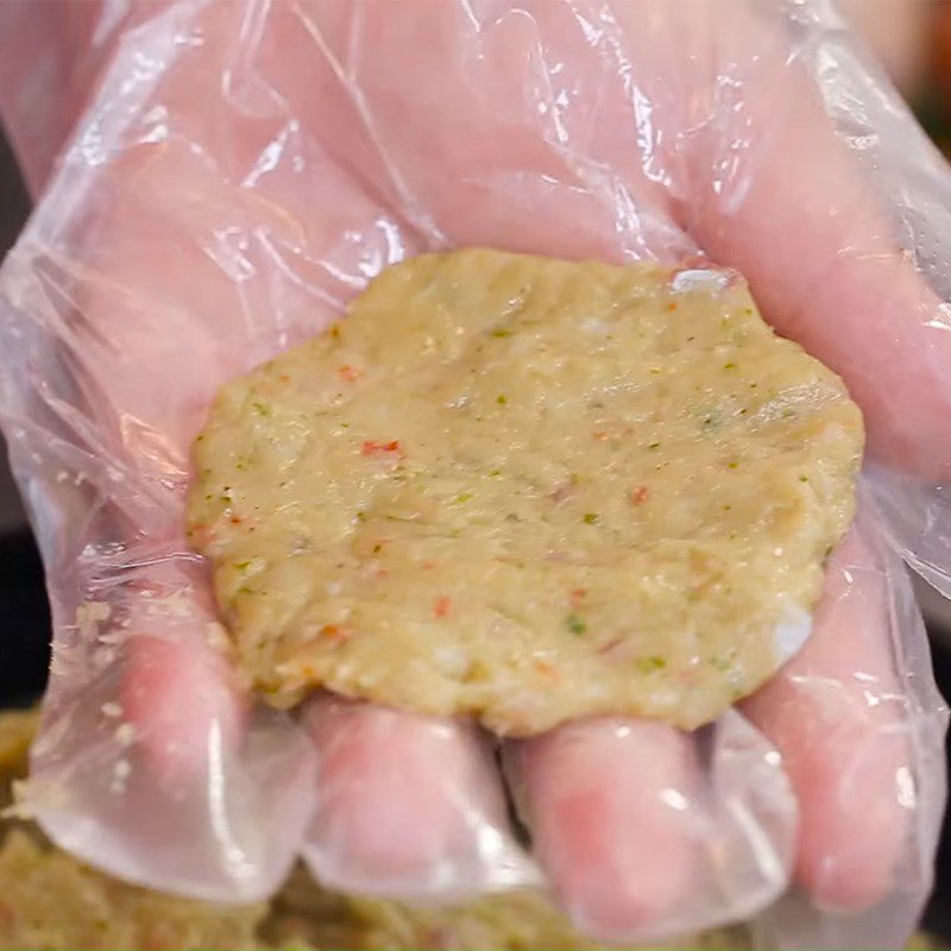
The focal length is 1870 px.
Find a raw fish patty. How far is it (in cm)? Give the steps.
Location: (526, 492)
Edge pixels: (193, 521), (858, 464)
Size in the image = √((858 - 193)² + (521 - 464)²) = 667 px
Real size ≈ 7.6 cm
Distance = focal length × real size / size in the image = 1870 × 7.6 / 667 = 21.3 cm
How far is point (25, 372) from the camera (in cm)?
23.9
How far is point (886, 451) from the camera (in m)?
0.227
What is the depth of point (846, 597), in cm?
21.0
